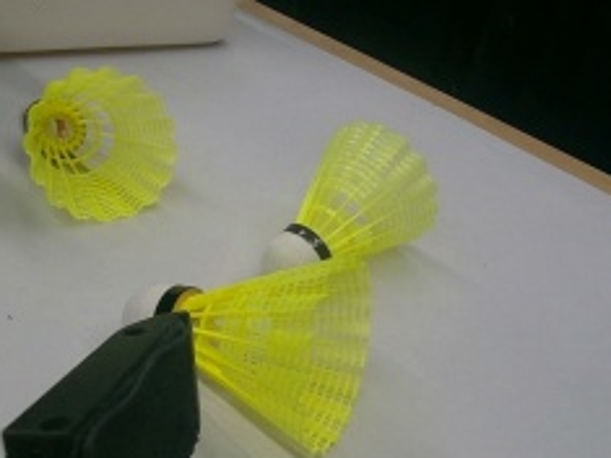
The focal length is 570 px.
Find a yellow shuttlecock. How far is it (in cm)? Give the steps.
Position in the image: (100, 123)
Edges: (100, 68), (100, 219)
Size in the image = 219 - 68 = 151 px
Actual size: about 6.6 cm
Depth = focal length * actual size / size in the image = 570 * 6.6 / 151 = 24.9 cm
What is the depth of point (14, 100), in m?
0.32
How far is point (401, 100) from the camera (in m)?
0.47
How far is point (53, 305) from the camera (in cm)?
20.7
